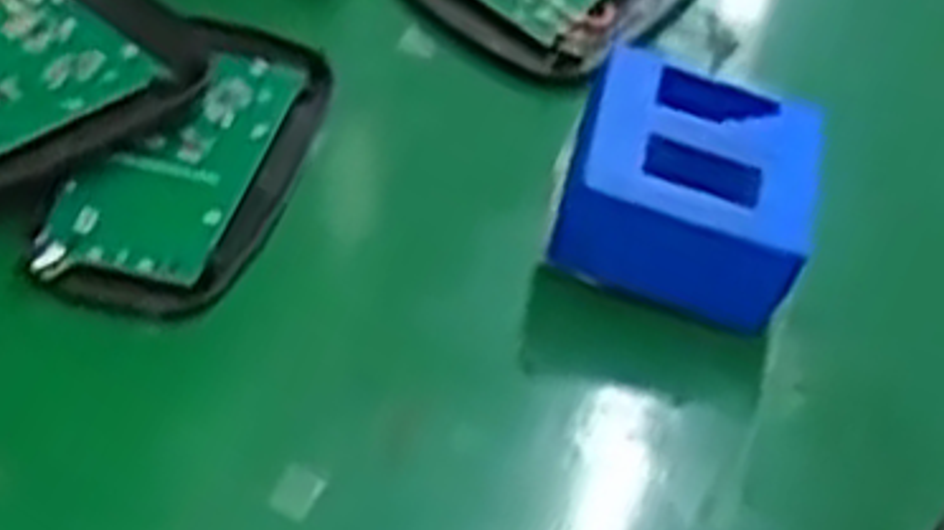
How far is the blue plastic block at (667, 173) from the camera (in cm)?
42.3
